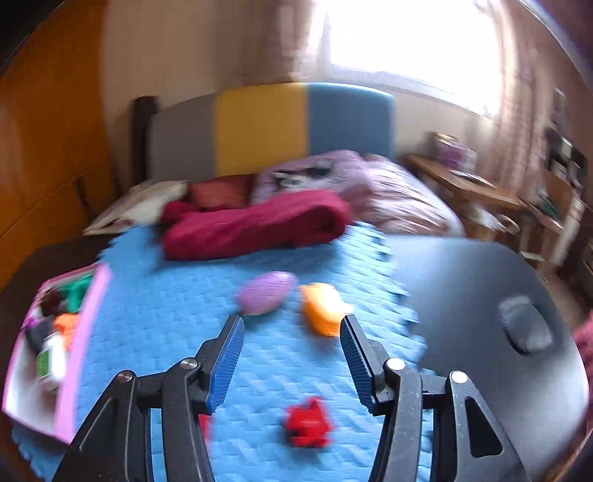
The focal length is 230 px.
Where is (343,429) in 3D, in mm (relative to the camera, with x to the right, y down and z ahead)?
(44, 147, 151)

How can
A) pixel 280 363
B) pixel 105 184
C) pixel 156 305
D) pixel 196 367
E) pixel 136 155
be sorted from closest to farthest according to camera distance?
1. pixel 196 367
2. pixel 280 363
3. pixel 156 305
4. pixel 136 155
5. pixel 105 184

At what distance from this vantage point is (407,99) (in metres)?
0.893

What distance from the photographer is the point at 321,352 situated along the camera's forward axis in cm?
21.7

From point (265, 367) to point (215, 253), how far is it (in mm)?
198

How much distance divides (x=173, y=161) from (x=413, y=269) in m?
1.018

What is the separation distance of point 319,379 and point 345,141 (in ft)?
2.841

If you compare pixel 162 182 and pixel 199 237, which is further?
pixel 162 182

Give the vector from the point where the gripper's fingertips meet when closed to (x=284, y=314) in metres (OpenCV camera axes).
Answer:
(-0.010, 0.028, 0.129)

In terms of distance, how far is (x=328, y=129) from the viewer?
788 mm

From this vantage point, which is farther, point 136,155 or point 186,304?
point 136,155

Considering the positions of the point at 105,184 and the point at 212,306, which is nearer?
the point at 212,306

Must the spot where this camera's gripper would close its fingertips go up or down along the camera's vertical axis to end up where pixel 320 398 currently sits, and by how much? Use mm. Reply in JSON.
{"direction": "down", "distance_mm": 91}

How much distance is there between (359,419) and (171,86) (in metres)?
1.461

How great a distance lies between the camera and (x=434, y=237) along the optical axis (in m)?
0.418

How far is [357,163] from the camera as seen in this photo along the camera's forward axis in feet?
2.041

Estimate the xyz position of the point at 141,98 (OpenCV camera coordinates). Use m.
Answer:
(-0.789, -0.840, 0.773)

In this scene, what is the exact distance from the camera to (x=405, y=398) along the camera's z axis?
0.056m

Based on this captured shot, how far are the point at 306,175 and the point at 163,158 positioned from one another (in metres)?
0.695

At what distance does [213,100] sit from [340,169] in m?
0.647

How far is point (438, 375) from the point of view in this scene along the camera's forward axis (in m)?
0.182

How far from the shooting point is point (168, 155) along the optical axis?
33.76 inches

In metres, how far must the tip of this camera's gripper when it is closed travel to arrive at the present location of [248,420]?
0.116

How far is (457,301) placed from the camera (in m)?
0.266

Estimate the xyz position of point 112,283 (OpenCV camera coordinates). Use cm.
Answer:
(-30.2, 4.3, 29.4)

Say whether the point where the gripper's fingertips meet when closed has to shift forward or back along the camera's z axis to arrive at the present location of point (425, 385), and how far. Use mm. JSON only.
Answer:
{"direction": "back", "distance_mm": 63}

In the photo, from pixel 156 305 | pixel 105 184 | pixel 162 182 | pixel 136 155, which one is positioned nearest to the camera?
pixel 156 305
